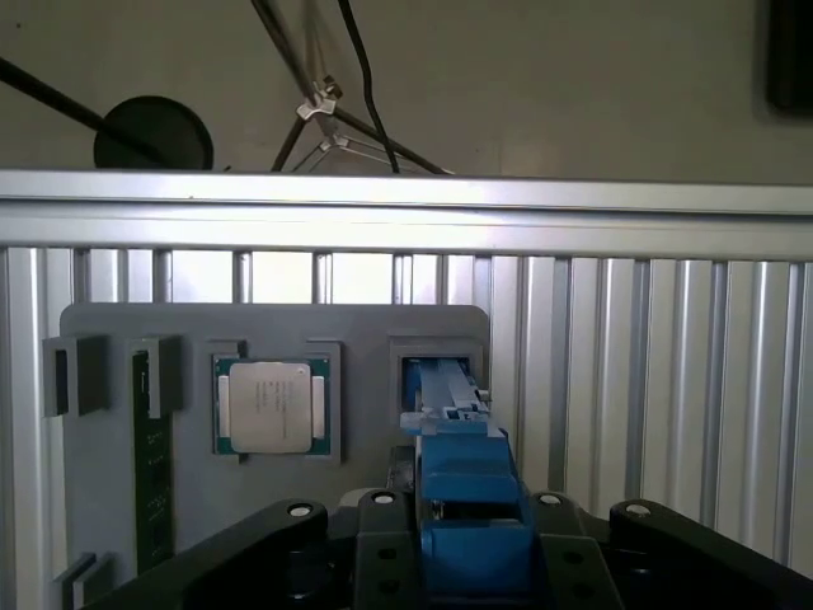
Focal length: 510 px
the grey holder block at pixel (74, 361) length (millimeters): 34
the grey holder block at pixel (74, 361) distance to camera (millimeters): 221
